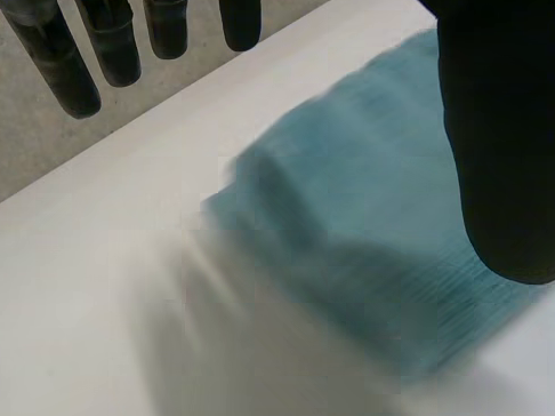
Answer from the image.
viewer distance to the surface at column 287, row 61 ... 56.4 cm.
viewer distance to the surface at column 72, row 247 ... 37.3 cm.
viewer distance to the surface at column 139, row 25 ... 60.1 cm.
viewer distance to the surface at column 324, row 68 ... 49.2 cm.
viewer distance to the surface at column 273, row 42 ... 65.6 cm.
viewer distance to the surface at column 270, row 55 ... 61.2 cm.
